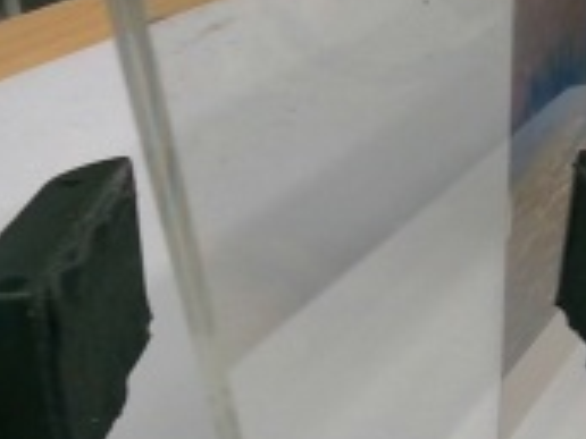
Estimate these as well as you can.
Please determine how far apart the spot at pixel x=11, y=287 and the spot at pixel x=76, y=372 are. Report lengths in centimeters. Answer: about 1.2 cm
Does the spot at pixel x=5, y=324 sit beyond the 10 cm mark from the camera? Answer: no
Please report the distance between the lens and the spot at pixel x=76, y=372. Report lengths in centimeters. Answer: about 8.1 cm
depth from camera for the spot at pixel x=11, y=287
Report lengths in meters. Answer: about 0.077 m
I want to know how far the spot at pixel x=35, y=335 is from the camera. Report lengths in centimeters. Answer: about 7.4 cm
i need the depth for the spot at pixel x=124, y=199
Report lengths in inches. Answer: about 3.9 in
